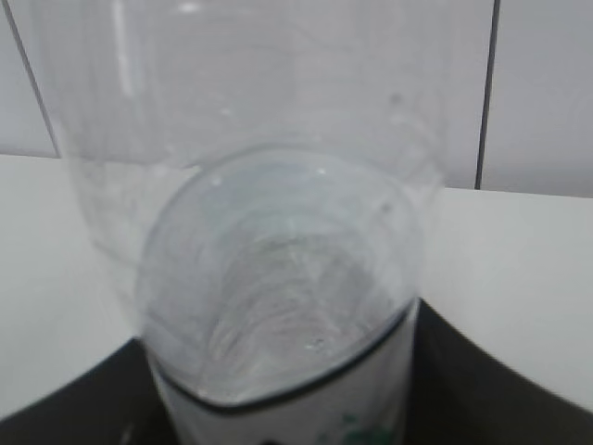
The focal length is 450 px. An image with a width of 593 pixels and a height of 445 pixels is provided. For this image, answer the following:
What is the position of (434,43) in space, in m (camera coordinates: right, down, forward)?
(0.091, -0.109, 0.307)

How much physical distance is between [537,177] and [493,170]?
0.100 ft

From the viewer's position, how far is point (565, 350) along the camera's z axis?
20.3cm

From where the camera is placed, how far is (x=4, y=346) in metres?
0.24

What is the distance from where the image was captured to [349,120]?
328 millimetres

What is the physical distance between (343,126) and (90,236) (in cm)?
19.9

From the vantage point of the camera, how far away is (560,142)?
0.32 m

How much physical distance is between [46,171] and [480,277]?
0.39 meters

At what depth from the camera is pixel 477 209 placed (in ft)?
1.00

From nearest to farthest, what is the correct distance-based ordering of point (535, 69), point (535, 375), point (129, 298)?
point (535, 375) < point (129, 298) < point (535, 69)

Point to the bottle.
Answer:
[277, 277]

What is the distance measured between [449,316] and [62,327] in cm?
20.7

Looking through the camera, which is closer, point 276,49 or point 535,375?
point 535,375

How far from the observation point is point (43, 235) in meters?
0.34

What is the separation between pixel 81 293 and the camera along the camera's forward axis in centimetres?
27.6

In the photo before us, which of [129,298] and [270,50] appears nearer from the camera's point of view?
[129,298]

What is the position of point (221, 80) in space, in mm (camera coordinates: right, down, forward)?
(-55, -90, 329)

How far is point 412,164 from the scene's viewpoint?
1.098 ft
